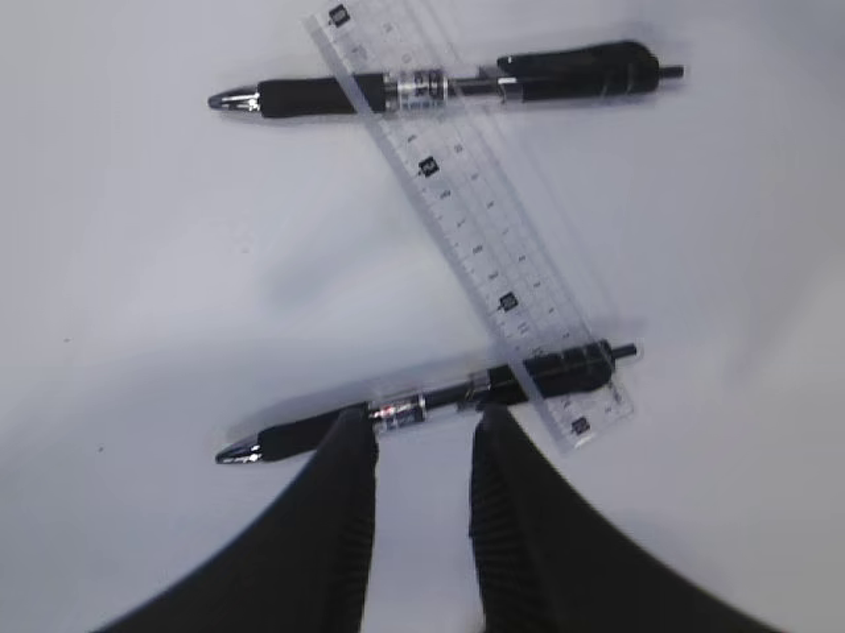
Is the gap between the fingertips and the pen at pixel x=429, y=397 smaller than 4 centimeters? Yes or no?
no

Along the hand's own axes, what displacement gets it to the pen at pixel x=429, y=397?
0.5 centimeters to the right, 5.4 centimeters down, 9.0 centimeters forward

